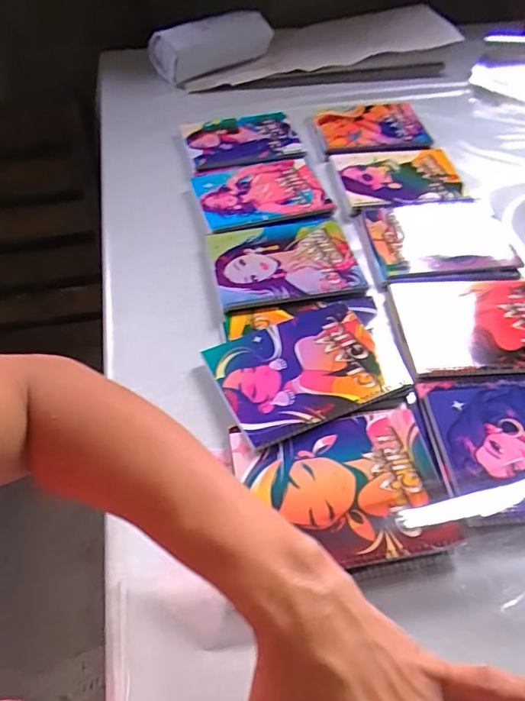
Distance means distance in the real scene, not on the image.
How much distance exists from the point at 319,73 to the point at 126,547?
3.015 feet

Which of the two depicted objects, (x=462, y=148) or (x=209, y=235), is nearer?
(x=209, y=235)

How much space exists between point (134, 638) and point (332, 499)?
0.208m

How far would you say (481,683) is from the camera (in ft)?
0.712

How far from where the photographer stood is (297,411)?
1.732 feet

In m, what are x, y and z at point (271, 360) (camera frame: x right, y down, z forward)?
(0.010, 0.011, 0.572)

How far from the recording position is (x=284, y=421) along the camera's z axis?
20.50 inches

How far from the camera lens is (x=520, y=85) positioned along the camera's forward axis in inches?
41.69

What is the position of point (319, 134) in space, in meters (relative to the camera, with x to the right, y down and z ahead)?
(0.099, -0.374, 0.860)

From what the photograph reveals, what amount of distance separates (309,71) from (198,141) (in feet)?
1.046

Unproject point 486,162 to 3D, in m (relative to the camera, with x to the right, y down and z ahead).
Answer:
(0.398, -0.334, 0.881)

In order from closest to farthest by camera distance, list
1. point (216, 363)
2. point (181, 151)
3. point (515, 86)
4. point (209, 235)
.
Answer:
point (216, 363) → point (209, 235) → point (181, 151) → point (515, 86)

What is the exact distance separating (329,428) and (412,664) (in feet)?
0.990

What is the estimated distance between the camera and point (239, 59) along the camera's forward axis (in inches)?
41.94

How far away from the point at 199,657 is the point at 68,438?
25.6 cm

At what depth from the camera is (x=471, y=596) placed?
44.4cm

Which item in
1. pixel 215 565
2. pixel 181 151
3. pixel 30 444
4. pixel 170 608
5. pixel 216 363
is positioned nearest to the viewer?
pixel 215 565

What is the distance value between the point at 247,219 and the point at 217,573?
0.570 meters

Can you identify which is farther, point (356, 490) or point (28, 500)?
point (28, 500)

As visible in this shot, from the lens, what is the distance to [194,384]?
57.8 cm

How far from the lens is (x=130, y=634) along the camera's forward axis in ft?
1.365

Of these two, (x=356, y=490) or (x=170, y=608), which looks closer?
(x=170, y=608)

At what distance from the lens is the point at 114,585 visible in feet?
1.429
